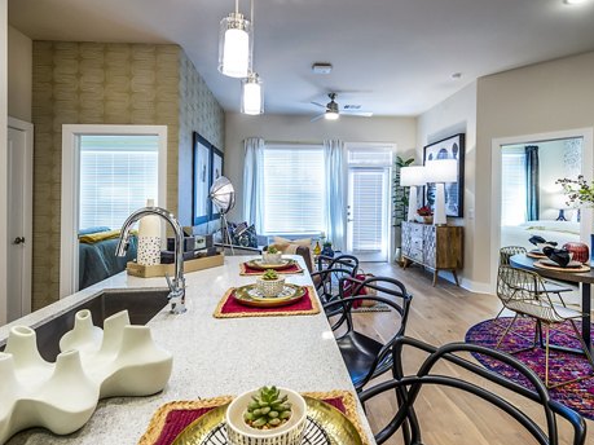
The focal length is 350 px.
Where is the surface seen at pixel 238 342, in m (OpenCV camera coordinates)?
(-0.17, 0.35, 1.07)

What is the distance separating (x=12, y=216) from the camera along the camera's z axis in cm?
347

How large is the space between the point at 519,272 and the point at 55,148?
4223 mm

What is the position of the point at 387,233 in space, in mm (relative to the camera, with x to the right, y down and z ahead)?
(1766, 210, 6723)

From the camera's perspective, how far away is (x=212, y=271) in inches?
82.1

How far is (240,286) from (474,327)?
260cm

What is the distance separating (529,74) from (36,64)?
17.0 feet

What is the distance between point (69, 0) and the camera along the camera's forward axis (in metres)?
2.85

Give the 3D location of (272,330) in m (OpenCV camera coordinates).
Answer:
(-0.08, 0.35, 1.16)

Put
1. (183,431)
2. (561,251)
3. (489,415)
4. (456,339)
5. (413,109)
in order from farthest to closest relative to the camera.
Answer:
1. (413,109)
2. (456,339)
3. (561,251)
4. (489,415)
5. (183,431)

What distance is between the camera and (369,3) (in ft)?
8.85

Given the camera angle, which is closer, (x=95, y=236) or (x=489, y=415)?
(x=489, y=415)

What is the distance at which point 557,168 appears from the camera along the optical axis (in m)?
6.85

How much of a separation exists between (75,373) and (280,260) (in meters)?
1.55

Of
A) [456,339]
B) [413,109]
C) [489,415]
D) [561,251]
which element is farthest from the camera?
[413,109]

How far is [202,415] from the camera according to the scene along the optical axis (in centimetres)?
70

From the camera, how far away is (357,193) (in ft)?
21.9

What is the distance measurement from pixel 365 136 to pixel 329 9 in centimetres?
391

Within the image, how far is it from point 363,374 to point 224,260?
121cm

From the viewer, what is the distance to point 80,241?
3.79 meters

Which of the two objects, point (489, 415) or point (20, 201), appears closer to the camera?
point (489, 415)

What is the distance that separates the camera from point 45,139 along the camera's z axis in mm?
3571
